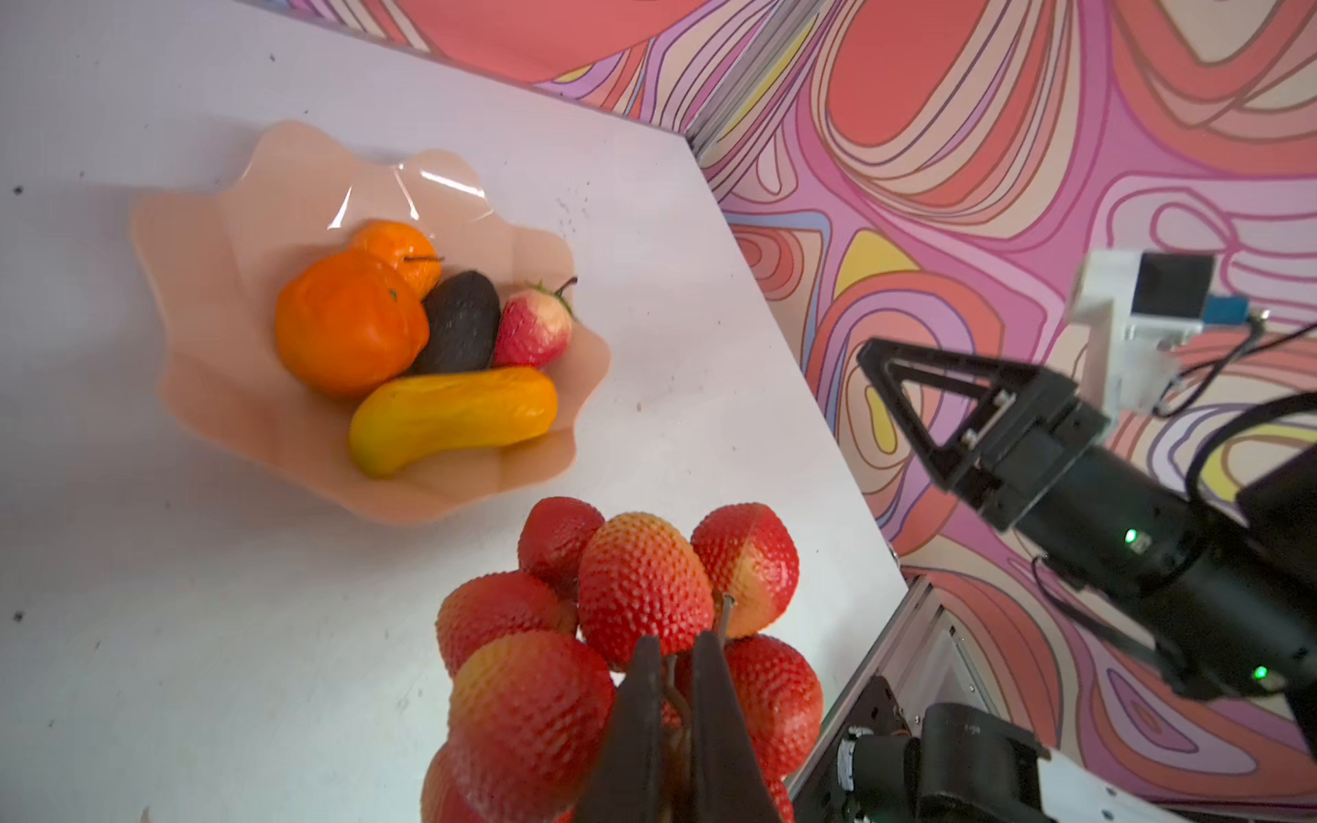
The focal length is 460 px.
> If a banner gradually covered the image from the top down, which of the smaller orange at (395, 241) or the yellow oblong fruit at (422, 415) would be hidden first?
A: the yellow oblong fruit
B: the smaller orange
B
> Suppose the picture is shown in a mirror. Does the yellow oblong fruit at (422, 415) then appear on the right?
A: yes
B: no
A
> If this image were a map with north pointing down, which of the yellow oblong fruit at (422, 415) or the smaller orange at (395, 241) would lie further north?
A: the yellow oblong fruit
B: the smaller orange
A
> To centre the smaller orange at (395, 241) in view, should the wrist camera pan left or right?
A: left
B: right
A
